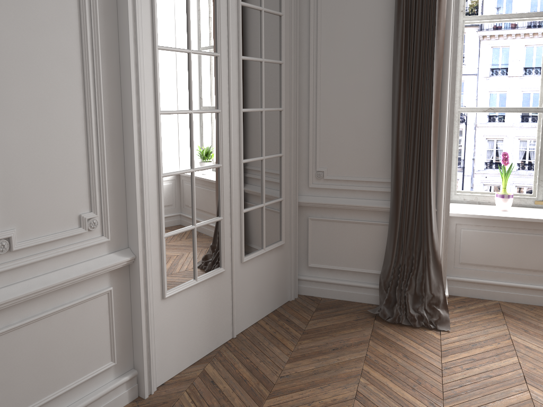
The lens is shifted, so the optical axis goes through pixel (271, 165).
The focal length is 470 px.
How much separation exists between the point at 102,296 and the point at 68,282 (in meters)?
0.24

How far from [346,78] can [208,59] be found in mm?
1212

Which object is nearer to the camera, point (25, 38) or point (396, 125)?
point (25, 38)

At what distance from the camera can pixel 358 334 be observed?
3.16 metres

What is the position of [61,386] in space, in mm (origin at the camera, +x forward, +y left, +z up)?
(2141, 960, -1011)

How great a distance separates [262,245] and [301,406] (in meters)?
1.16

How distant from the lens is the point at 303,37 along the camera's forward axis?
3.57 metres

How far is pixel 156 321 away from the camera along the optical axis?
8.33 ft

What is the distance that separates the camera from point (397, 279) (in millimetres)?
3447

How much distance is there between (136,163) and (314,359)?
1609 millimetres

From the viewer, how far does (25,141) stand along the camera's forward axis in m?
1.93

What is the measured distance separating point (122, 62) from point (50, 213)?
2.57 feet

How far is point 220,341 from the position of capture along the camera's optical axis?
9.90ft

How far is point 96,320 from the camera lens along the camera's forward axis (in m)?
2.27

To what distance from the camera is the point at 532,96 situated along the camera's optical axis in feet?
20.5

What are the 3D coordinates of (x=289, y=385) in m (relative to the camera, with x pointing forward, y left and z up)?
(2.60, -0.10, -1.22)

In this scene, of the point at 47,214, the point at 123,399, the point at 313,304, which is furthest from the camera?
the point at 313,304

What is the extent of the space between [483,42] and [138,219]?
568 centimetres

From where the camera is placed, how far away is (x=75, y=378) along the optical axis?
2.20m

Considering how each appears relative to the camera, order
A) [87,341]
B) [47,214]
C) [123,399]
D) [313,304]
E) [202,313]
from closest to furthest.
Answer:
[47,214] → [87,341] → [123,399] → [202,313] → [313,304]

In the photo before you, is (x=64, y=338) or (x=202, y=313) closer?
(x=64, y=338)

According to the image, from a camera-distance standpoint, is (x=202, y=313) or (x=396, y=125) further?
(x=396, y=125)

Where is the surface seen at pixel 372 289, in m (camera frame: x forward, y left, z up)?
(3.62, -0.78, -0.96)
